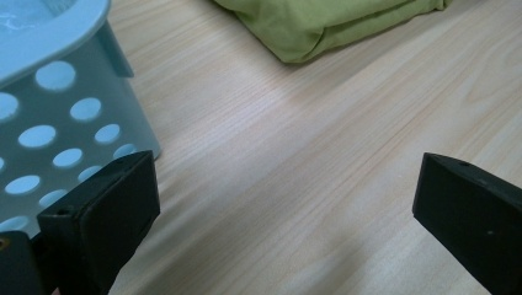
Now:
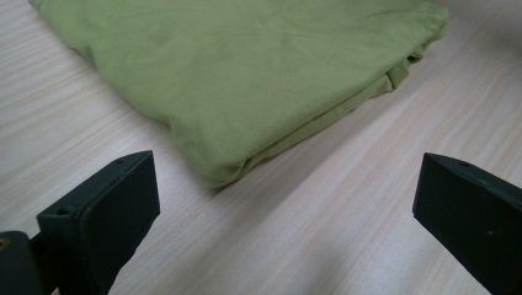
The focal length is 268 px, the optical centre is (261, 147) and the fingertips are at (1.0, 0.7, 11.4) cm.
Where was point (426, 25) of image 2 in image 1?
out of view
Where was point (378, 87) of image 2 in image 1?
[430, 1]
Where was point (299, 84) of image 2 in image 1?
out of view
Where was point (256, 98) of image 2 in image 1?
out of view
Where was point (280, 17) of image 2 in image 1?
out of view
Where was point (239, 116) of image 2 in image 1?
out of view
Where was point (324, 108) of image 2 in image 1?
[385, 5]
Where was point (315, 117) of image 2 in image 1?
[377, 12]
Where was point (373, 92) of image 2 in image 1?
[425, 6]
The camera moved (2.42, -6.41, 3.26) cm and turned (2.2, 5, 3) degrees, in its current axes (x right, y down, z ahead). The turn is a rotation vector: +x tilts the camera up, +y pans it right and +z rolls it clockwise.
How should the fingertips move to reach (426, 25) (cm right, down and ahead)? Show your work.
Same point in image 1: out of view, so can't triangulate
Estimated depth ≈ 16.7 cm
Right of the camera ≈ 10.4 cm
Down from the camera ≈ -7.7 cm
Offset = (right, down, depth) − fingertips = (10.4, -7.7, 16.7) − (1.0, 0.7, 11.4) = (9.4, -8.4, 5.3) cm
Is that point where the fingertips would close? no
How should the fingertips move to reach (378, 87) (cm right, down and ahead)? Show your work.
Same point in image 1: (430, 1)
Lens distortion: small
Corrected for the turn = (430, 1) rotated by (-2.2, -5, -3) degrees = (389, 13)
Parallax in y = 13 − 87 = -74 px
Pixels from centre = 13 − 147 = -134 px
Depth = (focal length × move down − pixels from centre × move ahead) / parallax = (268 × (-6.41) − (-134) × 3.26) / (-74) = (-1717.88 − (-436.84)) / (-74) = -1281.04 / (-74) = 17.3 cm
Right of the camera = (x − centre x) × depth / focal length = (378 − 261) × 17.3 / 268 = 7.6 cm
Down from the camera = (y − centre y) × depth / focal length = (87 − 147) × 17.3 / 268 = -3.9 cm
Offset = (right, down, depth) − fingertips = (7.6, -3.9, 17.3) − (1.0, 0.7, 11.4) = (6.6, -4.6, 5.9) cm
Is that point where the fingertips would close? no
